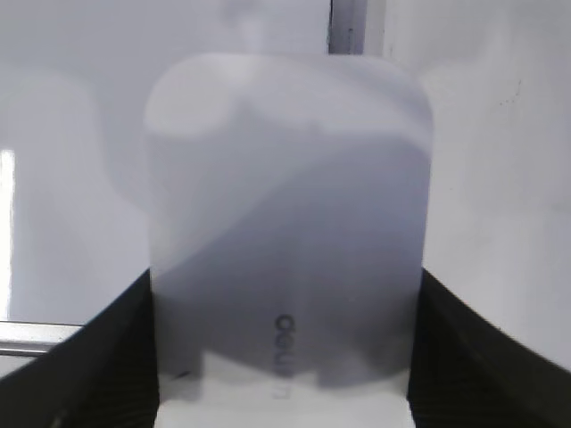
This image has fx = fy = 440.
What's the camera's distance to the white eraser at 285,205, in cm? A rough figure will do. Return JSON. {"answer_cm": 11}
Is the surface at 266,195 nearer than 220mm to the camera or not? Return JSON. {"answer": true}
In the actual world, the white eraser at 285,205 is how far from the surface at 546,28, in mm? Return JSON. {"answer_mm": 214}
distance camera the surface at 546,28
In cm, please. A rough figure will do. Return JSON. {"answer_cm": 24}
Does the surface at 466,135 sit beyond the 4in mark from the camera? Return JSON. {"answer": true}
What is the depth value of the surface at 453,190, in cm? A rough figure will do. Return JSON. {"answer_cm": 25}
